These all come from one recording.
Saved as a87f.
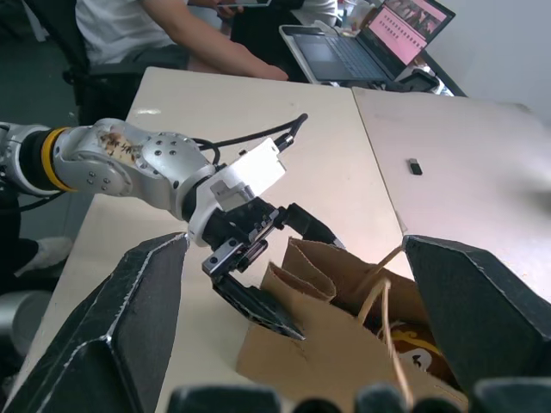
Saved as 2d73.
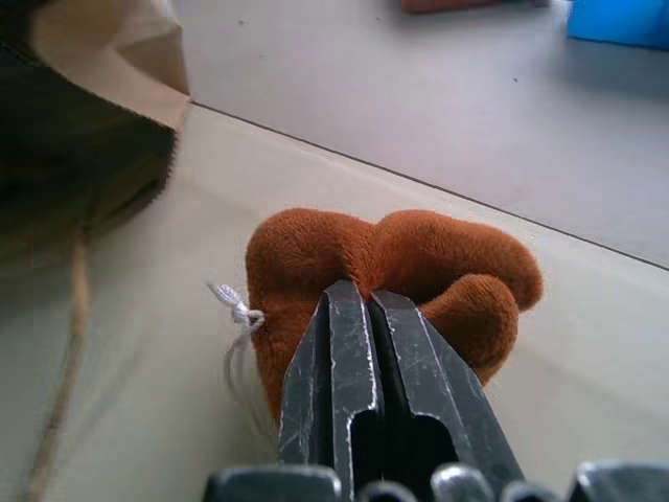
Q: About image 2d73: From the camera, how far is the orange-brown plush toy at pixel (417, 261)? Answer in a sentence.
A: The distance between the lens and the orange-brown plush toy at pixel (417, 261) is 10.3 centimetres.
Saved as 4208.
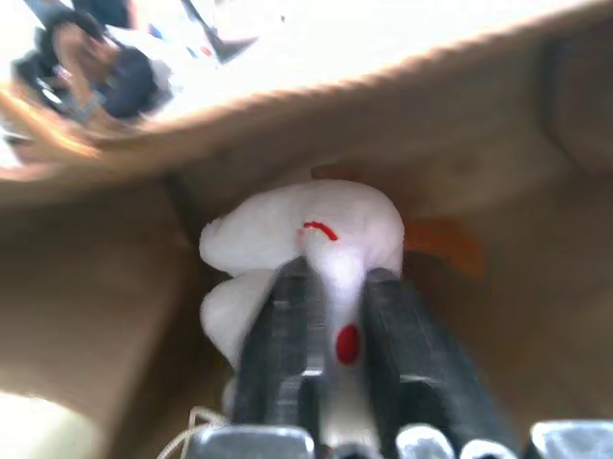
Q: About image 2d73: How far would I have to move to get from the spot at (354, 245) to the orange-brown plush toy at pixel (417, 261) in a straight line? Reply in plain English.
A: Straight-line distance, the spot at (354, 245) to the orange-brown plush toy at pixel (417, 261): 1.6 centimetres.
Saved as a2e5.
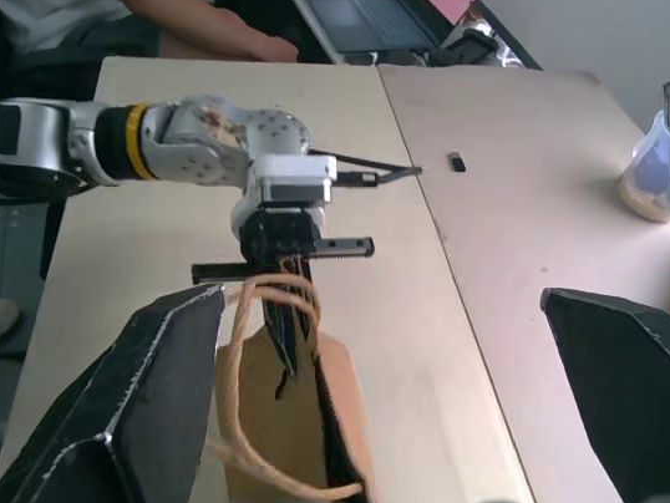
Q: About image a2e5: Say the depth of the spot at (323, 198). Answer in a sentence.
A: As far as I can tell, the spot at (323, 198) is 30.2 centimetres from the camera.
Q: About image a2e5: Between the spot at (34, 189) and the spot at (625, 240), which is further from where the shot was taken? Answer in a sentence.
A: Looking at the spot at (625, 240) and the spot at (34, 189), the one further back is the spot at (625, 240).
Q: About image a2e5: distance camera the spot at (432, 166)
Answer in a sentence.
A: The camera depth at the spot at (432, 166) is 60.7 centimetres.
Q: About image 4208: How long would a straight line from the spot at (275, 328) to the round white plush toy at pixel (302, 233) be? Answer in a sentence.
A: The 3D distance between the spot at (275, 328) and the round white plush toy at pixel (302, 233) comes to 3.4 centimetres.
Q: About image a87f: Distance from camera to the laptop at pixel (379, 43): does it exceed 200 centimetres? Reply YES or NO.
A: NO
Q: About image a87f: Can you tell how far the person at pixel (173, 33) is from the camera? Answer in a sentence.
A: Seen from the camera, the person at pixel (173, 33) lies at a depth of 81.0 centimetres.
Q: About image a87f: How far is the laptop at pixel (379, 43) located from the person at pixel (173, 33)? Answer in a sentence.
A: The segment joining the laptop at pixel (379, 43) and the person at pixel (173, 33) has a length of 61.3 centimetres.
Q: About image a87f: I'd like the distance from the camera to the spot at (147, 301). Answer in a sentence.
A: The camera sees the spot at (147, 301) at a depth of 7.2 centimetres.
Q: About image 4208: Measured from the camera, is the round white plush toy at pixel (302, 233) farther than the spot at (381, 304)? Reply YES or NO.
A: YES
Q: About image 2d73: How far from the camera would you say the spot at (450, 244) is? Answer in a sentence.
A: Along the camera's viewing axis, the spot at (450, 244) is 10.2 centimetres out.
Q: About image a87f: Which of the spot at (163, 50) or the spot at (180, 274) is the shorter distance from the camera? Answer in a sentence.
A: Comparing how far the spot at (163, 50) and the spot at (180, 274) are from the camera, the nearer is the spot at (180, 274).
